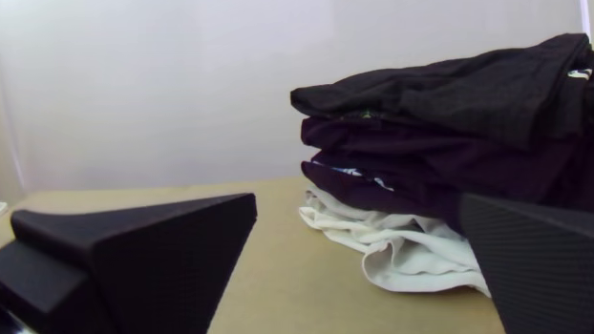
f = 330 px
Operator: Estimate the real-world distance between pixel (94, 95) and pixel (507, 125). Round it. Don't use digits.
Robot: Ninety-three centimetres
Operator: Which one is more distant from the lens: pixel (278, 268) or pixel (531, 2)?
Robot: Pixel (531, 2)
Operator: How far away does pixel (507, 125) sit from the point where this was shot? Round it. Don't use digits.
Robot: Eighteen centimetres
Operator: At what distance from the camera does pixel (94, 95) appear? Round it. Don't use digits.
Robot: Seventy-seven centimetres
Operator: Could you estimate how far pixel (216, 249) is from the camera? Round it. Don't use digits.
Robot: Nine centimetres
Operator: Of the two, pixel (194, 332) and pixel (191, 129), which is closest to the camera?
Robot: Pixel (194, 332)
Operator: Give the 3D distance separating pixel (531, 2) and pixel (278, 268). Round it. Don't use digits.
Robot: Seventy centimetres
